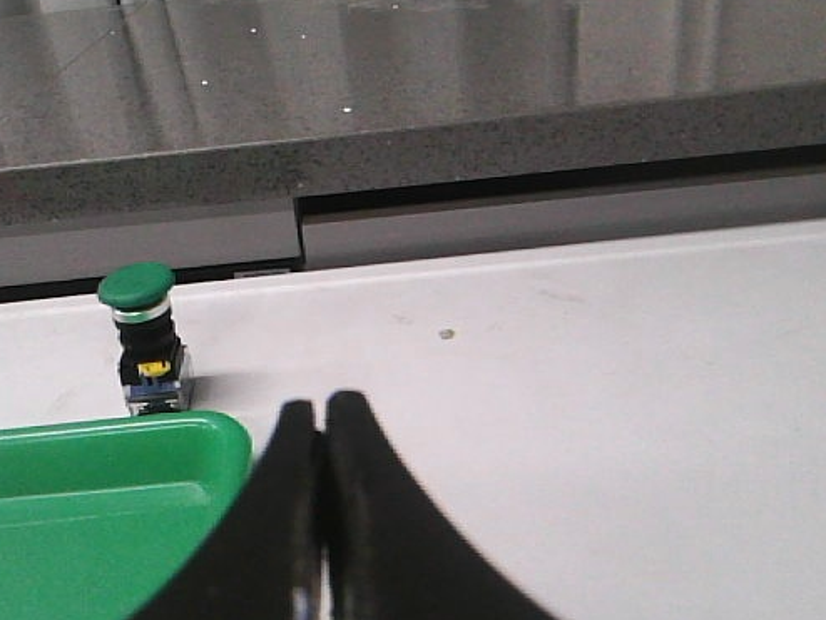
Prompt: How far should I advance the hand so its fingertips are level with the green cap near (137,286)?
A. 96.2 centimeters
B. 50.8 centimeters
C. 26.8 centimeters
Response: C.

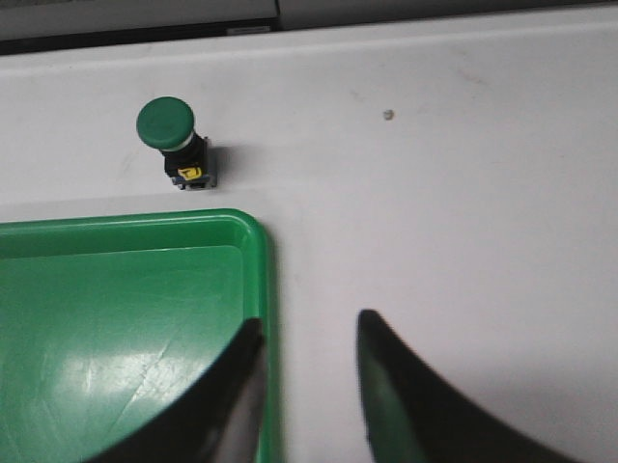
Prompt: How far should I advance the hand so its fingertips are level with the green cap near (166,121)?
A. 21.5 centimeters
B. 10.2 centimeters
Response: A.

